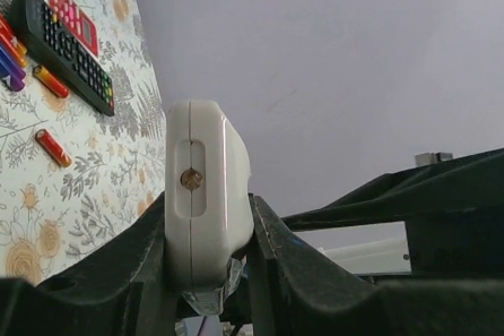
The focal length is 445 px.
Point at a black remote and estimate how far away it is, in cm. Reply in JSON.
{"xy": [63, 49], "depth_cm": 39.6}
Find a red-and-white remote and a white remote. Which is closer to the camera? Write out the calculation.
Red-and-white remote: at (70, 0), depth ≈ 44.7 cm
White remote: at (206, 193), depth ≈ 10.3 cm
Compare the depths: 10.3 < 44.7
Closer to the camera: white remote
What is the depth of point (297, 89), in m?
0.794
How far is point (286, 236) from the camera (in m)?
0.104
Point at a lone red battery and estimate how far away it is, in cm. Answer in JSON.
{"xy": [52, 147], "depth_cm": 37.2}
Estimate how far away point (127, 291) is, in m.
0.071
